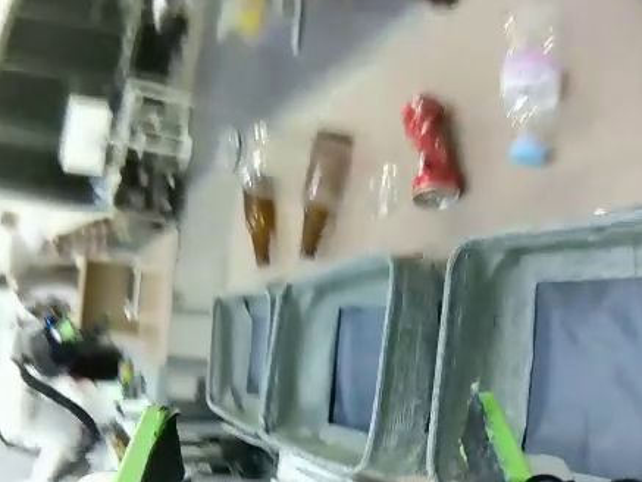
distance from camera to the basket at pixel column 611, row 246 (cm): 37.5
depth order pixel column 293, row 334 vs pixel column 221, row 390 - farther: pixel column 221, row 390
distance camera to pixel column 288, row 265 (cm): 92.6
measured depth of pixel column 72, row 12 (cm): 399.5
